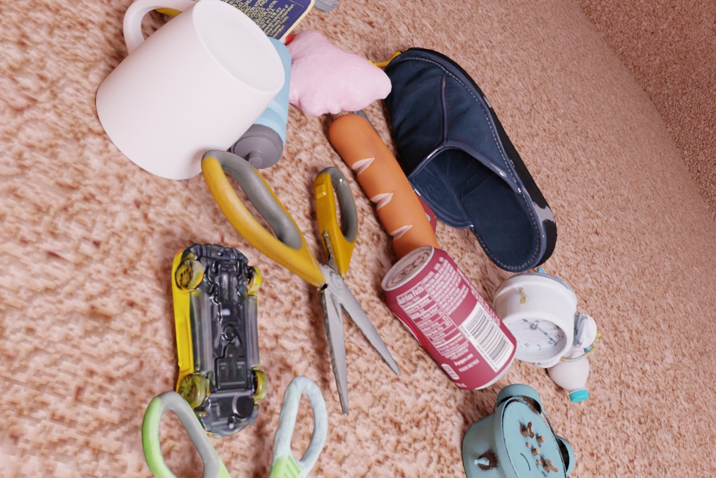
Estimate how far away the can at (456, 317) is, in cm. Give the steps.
Edge pixels: (400, 258), (499, 378)
Real size across the view ≈ 12.6 cm
Size in pixels = √((499 - 400)² + (378 - 258)²) = 156 px
Focal length ≈ 670 px
Distance = focal length · real size / size in pixels = 670 · 12.6 / 156 = 54.1 cm
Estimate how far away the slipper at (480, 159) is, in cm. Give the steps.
Edge pixels: (397, 53), (524, 271)
Real size across the view ≈ 24.7 cm
Size in pixels = √((524 - 397)² + (271 - 53)²) = 252 px
Distance = focal length · real size / size in pixels = 670 · 24.7 / 252 = 65.7 cm
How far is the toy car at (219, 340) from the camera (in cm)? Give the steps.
Edge pixels: (216, 244), (224, 437)
Real size across the view ≈ 10.5 cm
Size in pixels = √((224 - 216)² + (437 - 244)²) = 193 px
Distance = focal length · real size / size in pixels = 670 · 10.5 / 193 = 36.5 cm
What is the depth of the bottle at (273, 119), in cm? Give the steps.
Edge pixels: (289, 52), (251, 164)
Real size across the view ≈ 8.9 cm
Size in pixels = √((289 - 251)² + (164 - 52)²) = 118 px
Distance = focal length · real size / size in pixels = 670 · 8.9 / 118 = 50.5 cm
